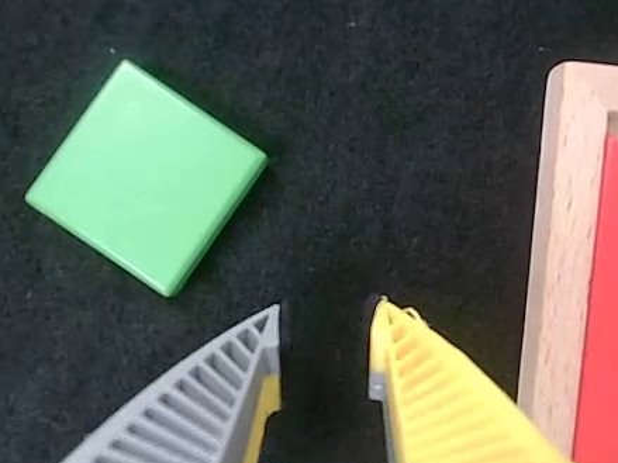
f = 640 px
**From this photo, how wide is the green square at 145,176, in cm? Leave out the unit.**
3.5

